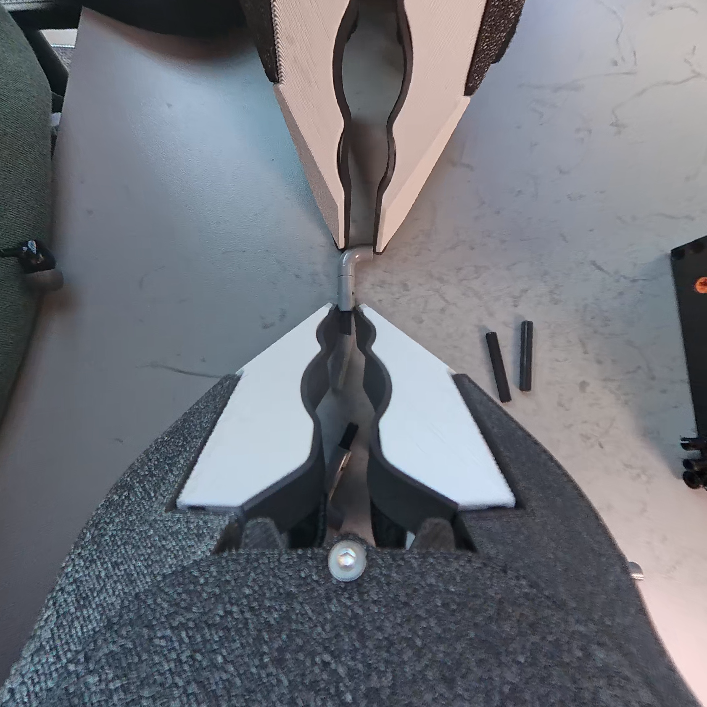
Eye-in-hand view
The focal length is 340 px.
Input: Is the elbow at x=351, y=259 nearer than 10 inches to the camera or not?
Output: yep
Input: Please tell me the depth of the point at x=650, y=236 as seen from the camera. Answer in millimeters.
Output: I'd estimate 158 millimeters.
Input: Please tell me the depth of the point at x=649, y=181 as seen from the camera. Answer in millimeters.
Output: About 160 millimeters from the camera.
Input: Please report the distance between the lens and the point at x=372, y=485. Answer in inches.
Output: 3.1 inches.
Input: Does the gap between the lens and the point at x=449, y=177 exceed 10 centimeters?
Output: yep
